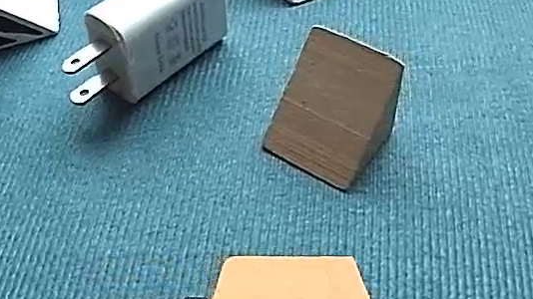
Query: If someone said the brown wooden block at (331, 123) is to the right of the white charger in this photo, would they be right?
Result: yes
Query: Pushing it away from the image centre, which direction does the white charger go: right or left?
Result: left
Query: In top-left-origin pixel coordinates, is the y of the white charger minus the y of the brown wooden block at (331, 123) positive or negative?
Result: negative
Query: If the image is covered over from the bottom upward, is the white charger hidden before the brown wooden block at (331, 123)?
Result: no
